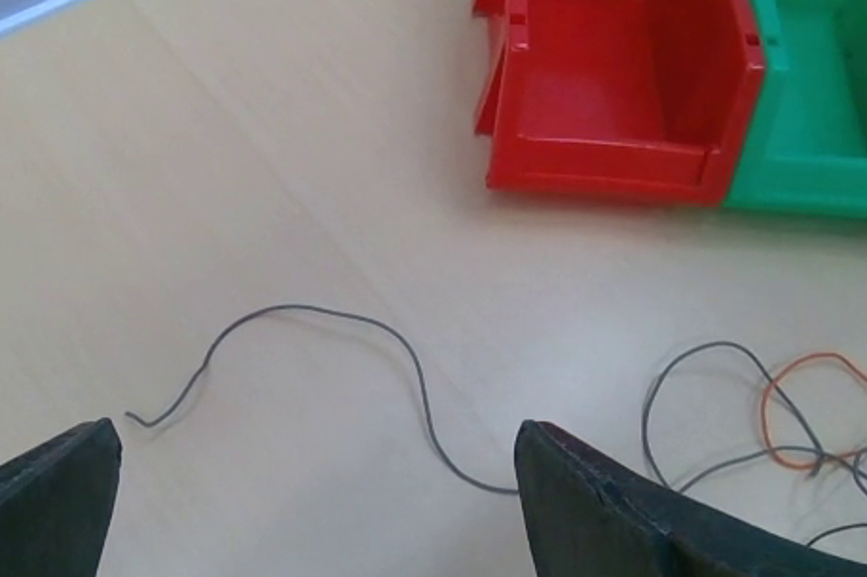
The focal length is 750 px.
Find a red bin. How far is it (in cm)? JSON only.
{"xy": [628, 59], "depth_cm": 43.3}
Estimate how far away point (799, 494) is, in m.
0.340
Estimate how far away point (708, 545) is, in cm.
8.3
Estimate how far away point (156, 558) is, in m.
0.311
